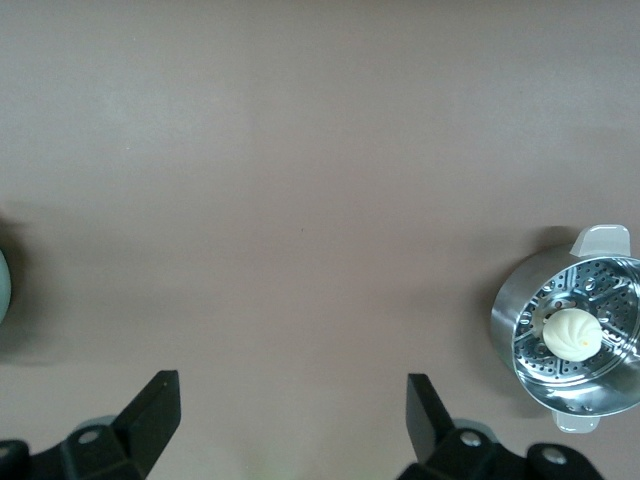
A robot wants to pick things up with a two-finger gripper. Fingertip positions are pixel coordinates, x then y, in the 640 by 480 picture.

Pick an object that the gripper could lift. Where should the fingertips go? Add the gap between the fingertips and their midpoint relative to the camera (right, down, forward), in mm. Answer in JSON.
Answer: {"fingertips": [[551, 355], [586, 307]], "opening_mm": 90, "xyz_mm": [375, 138, 583]}

